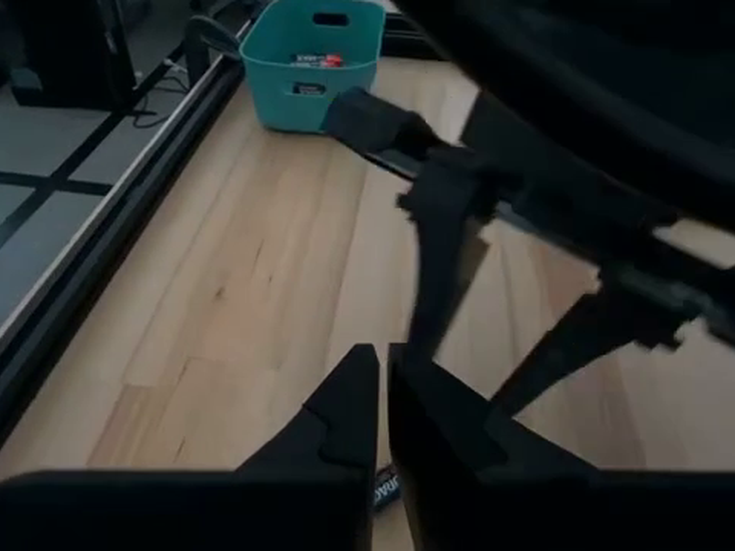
alignment move for the teal bin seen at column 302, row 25 (centimeters)? Just the number. Use signs: + is right and down.
(-3.9, -12.3)
how far forward must the claw go to be level with the teal bin
In centimeters, please. Just the number.
42.9
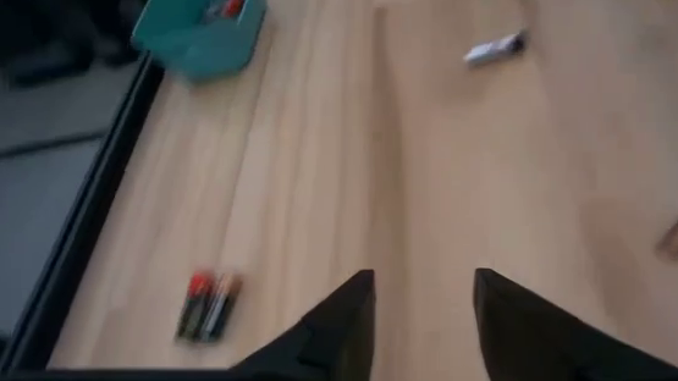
alignment move for the teal bin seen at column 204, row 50 (centimeters)? Just the number. Count right and down as positive.
(-18.5, -7.8)
how far forward must the claw go to be level with the battery seen at column 229, row 283
In centimeters, please. Just the number.
14.3
